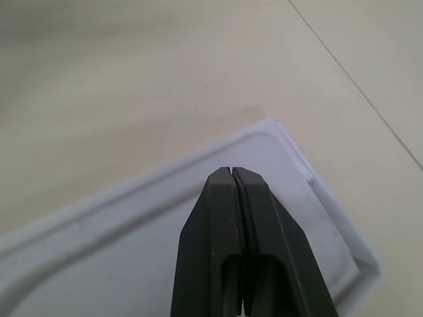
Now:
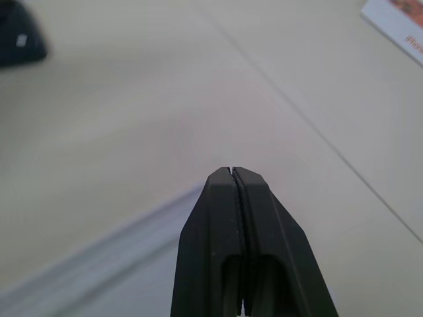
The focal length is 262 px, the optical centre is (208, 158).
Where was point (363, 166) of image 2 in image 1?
[415, 138]
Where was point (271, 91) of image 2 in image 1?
[322, 44]
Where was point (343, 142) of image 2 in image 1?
[395, 110]
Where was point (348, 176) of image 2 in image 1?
[397, 147]
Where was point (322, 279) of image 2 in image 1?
on the gripper
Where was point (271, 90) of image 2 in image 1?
[322, 43]
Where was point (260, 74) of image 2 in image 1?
[312, 24]
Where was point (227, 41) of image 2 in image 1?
out of view
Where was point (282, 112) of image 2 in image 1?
[332, 68]
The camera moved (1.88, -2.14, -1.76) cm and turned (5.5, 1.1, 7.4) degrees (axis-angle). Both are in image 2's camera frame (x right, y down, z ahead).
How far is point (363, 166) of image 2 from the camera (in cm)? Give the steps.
Same point in image 1: (415, 138)
Lens distortion: small
Without the rotation = (415, 138) rotated by (-5.5, -1.1, -7.4) degrees = (403, 138)
Parallax in x = 403 − 363 = 40 px
Pixels from centre = 403 − 208 = 195 px
Depth = (focal length × move right − pixels from centre × move ahead) ÷ parallax = (262 × 1.88 − 195 × (-1.76)) ÷ 40 = (492.56 − (-343.2)) ÷ 40 = 835.76 ÷ 40 = 20.9 cm
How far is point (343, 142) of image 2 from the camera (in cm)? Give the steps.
Same point in image 1: (395, 110)
Lens distortion: small
Without the rotation = (395, 110) rotated by (-5.5, -1.1, -7.4) degrees = (379, 113)
Parallax in x = 379 − 343 = 36 px
Pixels from centre = 379 − 208 = 171 px
Depth = (focal length × move right − pixels from centre × move ahead) ÷ parallax = (262 × 1.88 − 171 × (-1.76)) ÷ 36 = (492.56 − (-300.96)) ÷ 36 = 793.52 ÷ 36 = 22.0 cm
